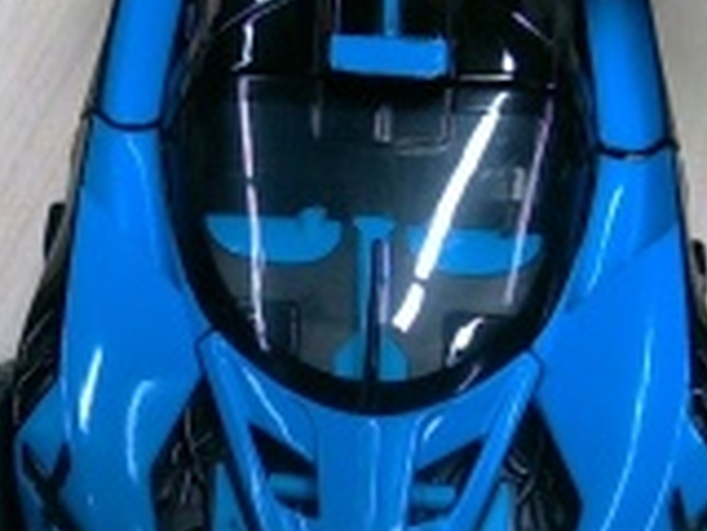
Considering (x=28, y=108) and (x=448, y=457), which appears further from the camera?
(x=28, y=108)

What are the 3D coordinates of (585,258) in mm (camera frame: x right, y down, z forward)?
(20, 0, 86)

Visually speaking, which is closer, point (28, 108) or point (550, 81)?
point (550, 81)

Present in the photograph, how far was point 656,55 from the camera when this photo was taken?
3.90 inches

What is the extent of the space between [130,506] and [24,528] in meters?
0.016

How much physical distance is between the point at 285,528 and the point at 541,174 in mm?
39

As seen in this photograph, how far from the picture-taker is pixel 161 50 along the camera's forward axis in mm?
94

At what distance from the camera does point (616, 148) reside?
92 millimetres

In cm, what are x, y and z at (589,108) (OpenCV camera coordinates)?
(2.2, -1.4, 9.3)

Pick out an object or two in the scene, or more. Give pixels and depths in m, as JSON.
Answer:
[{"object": "blue toy car", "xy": [377, 342], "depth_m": 0.080}]

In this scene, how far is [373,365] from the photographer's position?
0.260 feet

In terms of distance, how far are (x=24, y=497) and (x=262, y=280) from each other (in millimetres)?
27

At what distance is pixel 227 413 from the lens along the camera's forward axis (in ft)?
0.253

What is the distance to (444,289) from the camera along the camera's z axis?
8.3 cm

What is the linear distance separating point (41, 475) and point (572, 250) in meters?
0.049

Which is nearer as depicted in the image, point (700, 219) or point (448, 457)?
point (448, 457)

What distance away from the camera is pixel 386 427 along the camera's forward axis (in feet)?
0.253

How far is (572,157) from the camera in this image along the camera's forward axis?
9.0 cm
